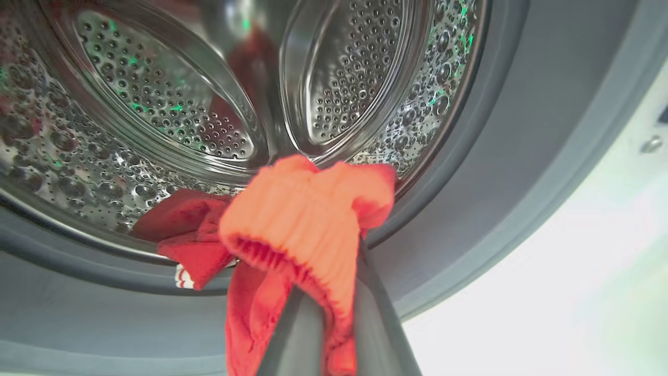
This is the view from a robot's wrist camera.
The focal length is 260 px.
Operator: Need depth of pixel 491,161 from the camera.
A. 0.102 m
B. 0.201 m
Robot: A.
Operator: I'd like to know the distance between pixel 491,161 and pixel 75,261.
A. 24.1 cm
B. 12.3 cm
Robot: A.
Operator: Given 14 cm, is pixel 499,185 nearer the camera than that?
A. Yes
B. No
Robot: A.
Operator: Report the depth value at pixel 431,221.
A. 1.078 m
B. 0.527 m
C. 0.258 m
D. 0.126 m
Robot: D.
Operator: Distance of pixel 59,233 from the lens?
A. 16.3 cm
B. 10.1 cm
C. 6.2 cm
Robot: A.
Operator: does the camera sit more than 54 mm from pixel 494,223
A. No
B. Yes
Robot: B.
